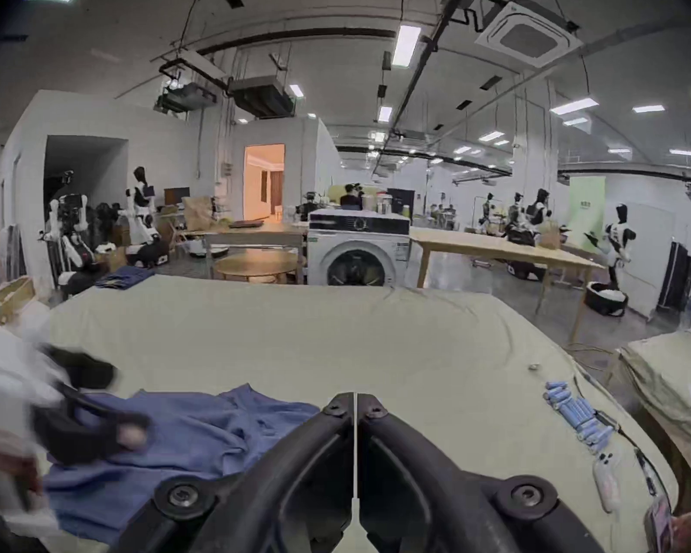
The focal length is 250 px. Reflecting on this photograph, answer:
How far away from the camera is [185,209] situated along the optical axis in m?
1.42

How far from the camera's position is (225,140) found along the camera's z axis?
520.3cm

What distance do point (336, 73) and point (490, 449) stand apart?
8.64 metres

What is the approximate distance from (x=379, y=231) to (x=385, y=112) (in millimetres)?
6268

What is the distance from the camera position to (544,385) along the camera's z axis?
0.42m

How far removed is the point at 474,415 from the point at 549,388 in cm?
24.1

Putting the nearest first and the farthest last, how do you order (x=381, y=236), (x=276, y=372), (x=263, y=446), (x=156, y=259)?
(x=263, y=446) < (x=276, y=372) < (x=381, y=236) < (x=156, y=259)

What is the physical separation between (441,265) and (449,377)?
12.713 feet

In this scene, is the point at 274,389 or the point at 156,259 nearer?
the point at 274,389

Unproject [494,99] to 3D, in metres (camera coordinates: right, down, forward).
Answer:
(3.820, -4.705, 4.575)

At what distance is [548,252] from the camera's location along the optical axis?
1466 mm

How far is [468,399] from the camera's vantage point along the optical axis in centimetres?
41.0

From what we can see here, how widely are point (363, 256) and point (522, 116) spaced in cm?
660.6

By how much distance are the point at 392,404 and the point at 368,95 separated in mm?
8788

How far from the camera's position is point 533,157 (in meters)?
4.44

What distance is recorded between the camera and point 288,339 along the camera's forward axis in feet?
2.00

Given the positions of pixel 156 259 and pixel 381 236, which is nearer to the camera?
pixel 381 236

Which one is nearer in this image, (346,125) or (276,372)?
(276,372)

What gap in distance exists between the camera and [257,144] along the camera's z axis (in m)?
5.55

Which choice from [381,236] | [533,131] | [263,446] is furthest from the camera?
[533,131]

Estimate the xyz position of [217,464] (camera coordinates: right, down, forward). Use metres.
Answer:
(-0.184, 0.260, 0.248)

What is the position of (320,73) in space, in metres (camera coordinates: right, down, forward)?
(-0.824, -6.297, 5.977)

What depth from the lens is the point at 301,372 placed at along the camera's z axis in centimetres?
48.9
